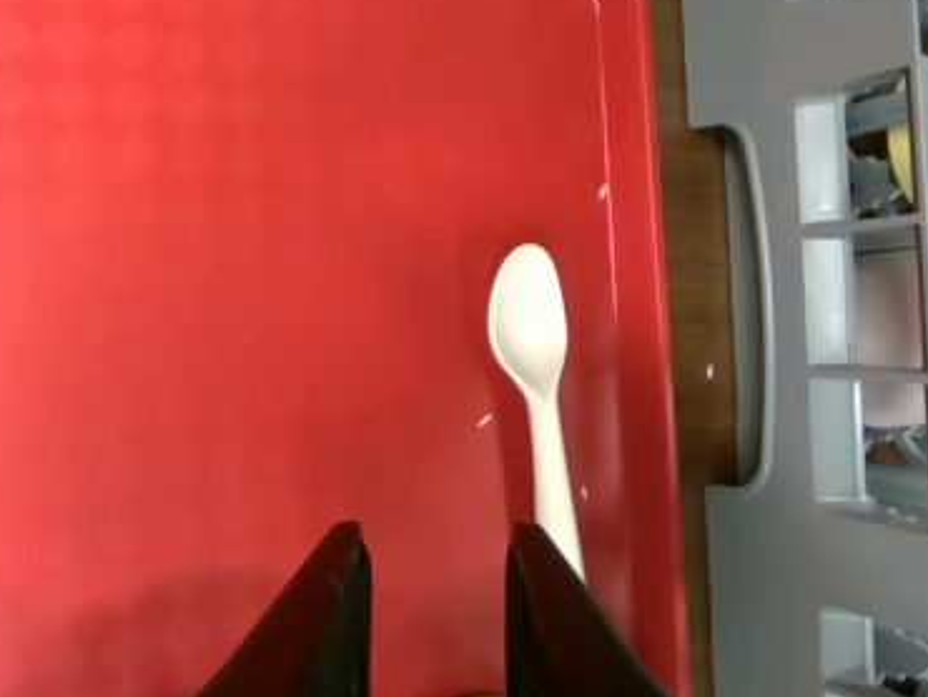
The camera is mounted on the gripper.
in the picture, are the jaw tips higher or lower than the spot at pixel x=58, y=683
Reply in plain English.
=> In the picture, the jaw tips appear higher than the spot at pixel x=58, y=683.
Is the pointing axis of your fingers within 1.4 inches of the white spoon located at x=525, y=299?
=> No
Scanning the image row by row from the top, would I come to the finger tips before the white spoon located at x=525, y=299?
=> No.
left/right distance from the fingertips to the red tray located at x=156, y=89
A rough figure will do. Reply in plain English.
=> To line the gripper up with the red tray located at x=156, y=89, it needs to move 4 inches to the left.
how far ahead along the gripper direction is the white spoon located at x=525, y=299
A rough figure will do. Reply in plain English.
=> In the gripper's forward direction, the gap from the tips to the white spoon located at x=525, y=299 measures 7 inches.
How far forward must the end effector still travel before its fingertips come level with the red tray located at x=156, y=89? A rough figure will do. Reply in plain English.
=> The forward offset of the red tray located at x=156, y=89 from the gripper's fingertips along the gripper's axis is 7 inches.
